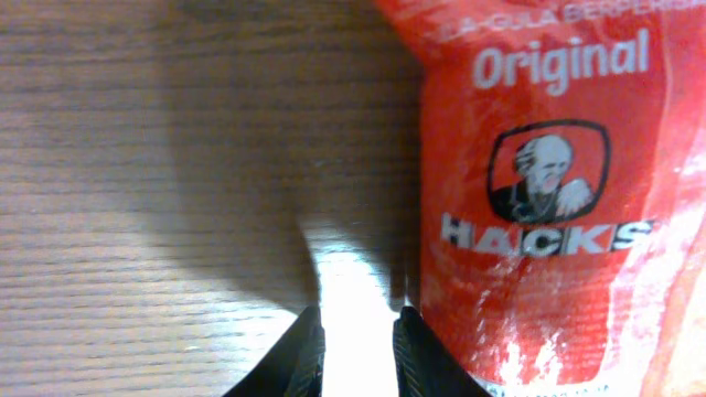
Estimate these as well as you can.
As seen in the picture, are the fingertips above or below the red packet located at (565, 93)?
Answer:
The fingertips appear below the red packet located at (565, 93) in the picture.
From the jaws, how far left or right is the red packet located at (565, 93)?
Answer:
The left/right displacement of the red packet located at (565, 93) relative to the tool tip is 3 cm to the right.
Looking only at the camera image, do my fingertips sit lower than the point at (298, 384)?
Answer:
No.
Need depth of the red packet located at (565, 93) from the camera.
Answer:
The z-distance from the camera to the red packet located at (565, 93) is 5 cm.
